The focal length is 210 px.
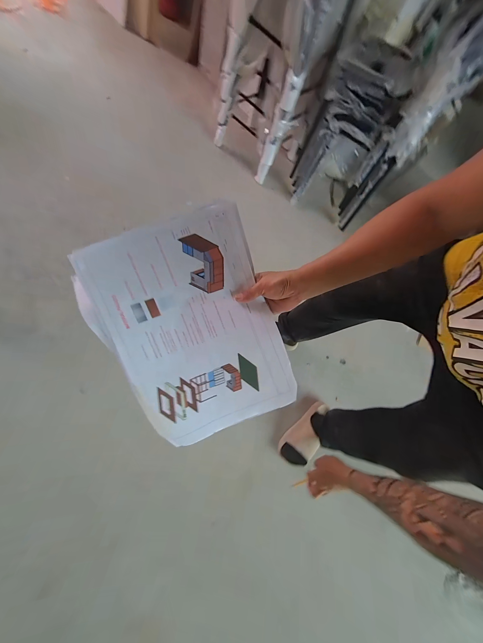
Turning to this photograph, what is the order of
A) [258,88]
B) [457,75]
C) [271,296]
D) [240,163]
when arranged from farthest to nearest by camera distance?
[240,163] → [258,88] → [457,75] → [271,296]

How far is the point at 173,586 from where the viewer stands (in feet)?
1.488

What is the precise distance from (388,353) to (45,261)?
159.3 cm

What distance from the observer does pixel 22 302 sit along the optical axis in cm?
80.0

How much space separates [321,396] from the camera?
1.042 metres

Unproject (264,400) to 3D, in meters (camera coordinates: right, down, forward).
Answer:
(0.048, 0.164, 0.443)

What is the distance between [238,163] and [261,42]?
54.4 cm

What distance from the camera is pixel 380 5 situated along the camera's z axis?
1.114m

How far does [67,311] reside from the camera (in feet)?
2.877

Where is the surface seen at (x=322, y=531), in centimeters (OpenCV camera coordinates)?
(24.5, 63.3, 64.5)

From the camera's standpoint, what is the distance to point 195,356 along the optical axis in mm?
429

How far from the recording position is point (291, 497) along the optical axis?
2.467 ft

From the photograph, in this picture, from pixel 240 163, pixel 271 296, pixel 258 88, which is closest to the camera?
pixel 271 296

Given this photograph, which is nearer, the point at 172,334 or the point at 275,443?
the point at 172,334

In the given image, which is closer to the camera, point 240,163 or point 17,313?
point 17,313

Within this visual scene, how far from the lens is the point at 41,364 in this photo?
2.130 ft

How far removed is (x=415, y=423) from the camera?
0.542 meters

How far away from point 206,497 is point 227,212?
85.9 cm

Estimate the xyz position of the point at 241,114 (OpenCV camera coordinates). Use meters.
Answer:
(0.001, -1.163, 1.200)

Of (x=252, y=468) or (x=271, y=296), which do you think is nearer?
(x=271, y=296)

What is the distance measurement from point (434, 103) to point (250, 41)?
79.7 centimetres

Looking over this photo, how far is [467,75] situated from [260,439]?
1612mm

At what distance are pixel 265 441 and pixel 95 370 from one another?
726mm
